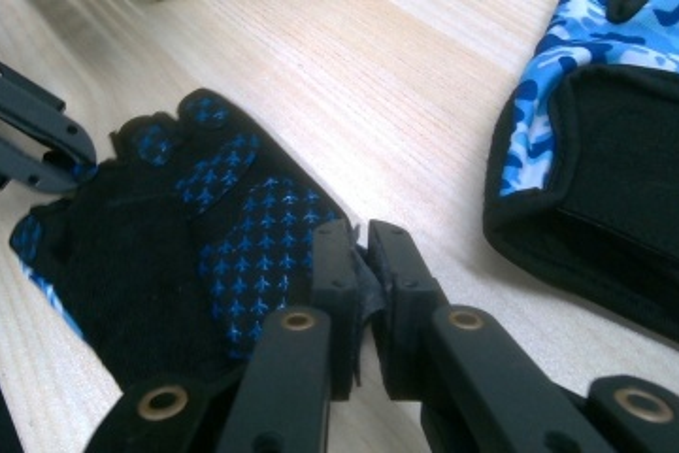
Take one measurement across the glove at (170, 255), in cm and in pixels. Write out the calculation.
Real size ≈ 7.9 cm
Opposite edges: (83, 335), (284, 152)
Size in the image = sqrt((284 - 83)^2 + (335 - 152)^2) = 272 px
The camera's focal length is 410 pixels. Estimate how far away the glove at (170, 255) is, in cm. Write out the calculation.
Depth = focal length * real size / size in the image = 410 * 7.9 / 272 = 11.9 cm
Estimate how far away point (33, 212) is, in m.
0.140
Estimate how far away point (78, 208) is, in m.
0.137
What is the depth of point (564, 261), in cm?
10.6
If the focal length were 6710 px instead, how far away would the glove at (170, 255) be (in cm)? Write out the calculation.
Depth = focal length * real size / size in the image = 6710 * 7.9 / 272 = 194.9 cm
